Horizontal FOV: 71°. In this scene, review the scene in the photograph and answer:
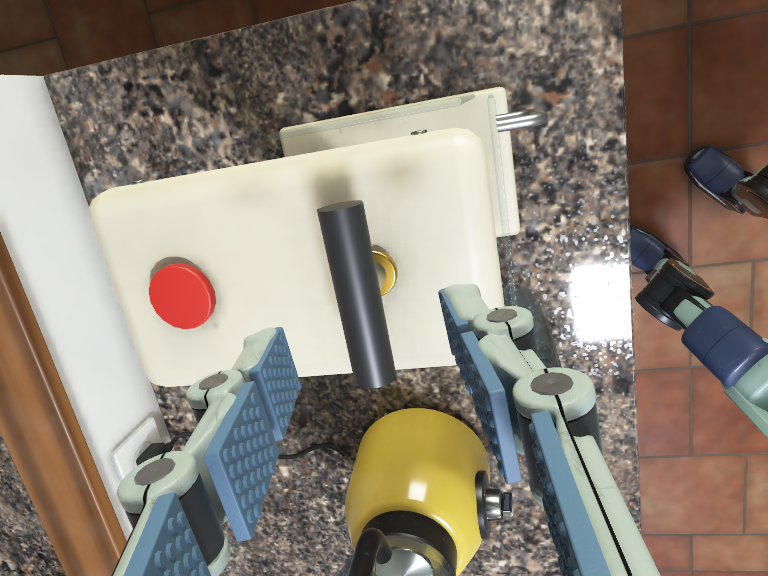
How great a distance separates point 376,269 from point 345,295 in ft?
0.102

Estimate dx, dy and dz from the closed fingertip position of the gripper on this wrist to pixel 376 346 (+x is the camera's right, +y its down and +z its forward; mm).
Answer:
(2, 1, 64)

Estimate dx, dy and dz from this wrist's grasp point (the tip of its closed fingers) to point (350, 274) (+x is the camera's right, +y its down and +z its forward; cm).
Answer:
(-0.9, -3.0, 5.3)

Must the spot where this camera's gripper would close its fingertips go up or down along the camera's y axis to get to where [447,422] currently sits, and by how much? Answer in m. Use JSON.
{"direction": "down", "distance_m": 0.136}

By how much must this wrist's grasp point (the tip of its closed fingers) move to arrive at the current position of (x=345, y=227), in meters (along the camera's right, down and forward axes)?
(-0.010, -0.048, 0.047)

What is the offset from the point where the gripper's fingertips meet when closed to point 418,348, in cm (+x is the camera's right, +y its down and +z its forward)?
(2.3, 0.7, 10.8)

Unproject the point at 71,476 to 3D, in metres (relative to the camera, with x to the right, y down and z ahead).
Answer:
(-0.349, 0.210, 0.604)

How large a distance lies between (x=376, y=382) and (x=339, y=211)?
0.077 metres

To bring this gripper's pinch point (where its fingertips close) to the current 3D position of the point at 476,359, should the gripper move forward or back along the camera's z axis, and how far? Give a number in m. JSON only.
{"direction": "back", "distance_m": 0.040}

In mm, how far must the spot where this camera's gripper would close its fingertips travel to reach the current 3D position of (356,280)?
61

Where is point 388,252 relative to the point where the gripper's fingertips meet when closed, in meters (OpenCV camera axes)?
(0.007, -0.041, 0.094)

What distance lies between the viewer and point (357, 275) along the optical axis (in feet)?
0.729

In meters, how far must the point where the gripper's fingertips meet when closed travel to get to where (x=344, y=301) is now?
0.062

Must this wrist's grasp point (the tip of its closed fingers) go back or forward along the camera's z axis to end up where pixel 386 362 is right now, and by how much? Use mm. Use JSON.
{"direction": "forward", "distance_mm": 68}

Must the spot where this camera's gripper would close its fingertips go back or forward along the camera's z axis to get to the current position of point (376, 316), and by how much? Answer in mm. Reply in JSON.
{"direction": "forward", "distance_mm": 61}

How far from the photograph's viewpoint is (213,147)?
61.1 centimetres

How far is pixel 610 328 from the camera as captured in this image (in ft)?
1.965

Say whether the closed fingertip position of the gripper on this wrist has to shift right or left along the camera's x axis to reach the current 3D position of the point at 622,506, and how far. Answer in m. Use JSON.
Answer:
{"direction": "right", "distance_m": 0.043}

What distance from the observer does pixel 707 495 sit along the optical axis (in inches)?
65.18
